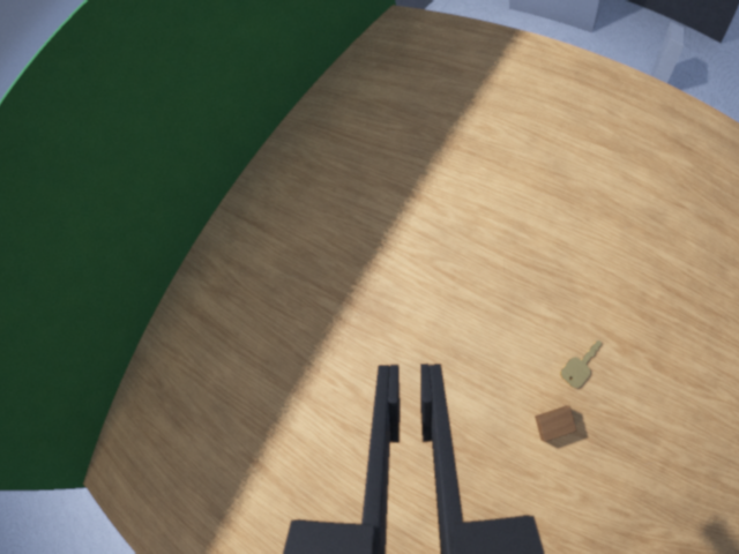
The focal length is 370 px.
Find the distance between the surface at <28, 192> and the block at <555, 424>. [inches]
22.3
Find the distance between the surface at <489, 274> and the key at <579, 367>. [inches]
5.4
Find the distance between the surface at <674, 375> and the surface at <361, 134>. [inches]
19.3
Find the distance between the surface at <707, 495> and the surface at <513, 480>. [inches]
9.3
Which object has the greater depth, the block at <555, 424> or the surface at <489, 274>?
surface at <489, 274>
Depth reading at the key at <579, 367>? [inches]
12.7
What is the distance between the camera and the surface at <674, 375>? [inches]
11.5
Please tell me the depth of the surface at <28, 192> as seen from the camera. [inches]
10.4
